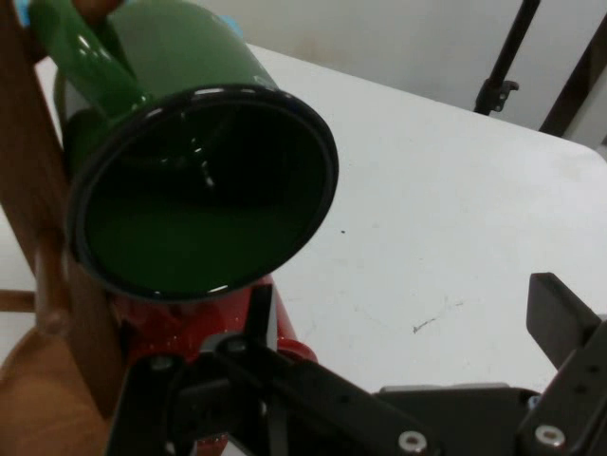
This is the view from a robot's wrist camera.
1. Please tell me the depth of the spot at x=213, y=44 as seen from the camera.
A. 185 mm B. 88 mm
A. 185 mm
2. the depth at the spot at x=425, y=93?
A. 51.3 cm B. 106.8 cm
B. 106.8 cm
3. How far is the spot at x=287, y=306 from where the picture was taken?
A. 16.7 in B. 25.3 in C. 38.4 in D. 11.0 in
A. 16.7 in
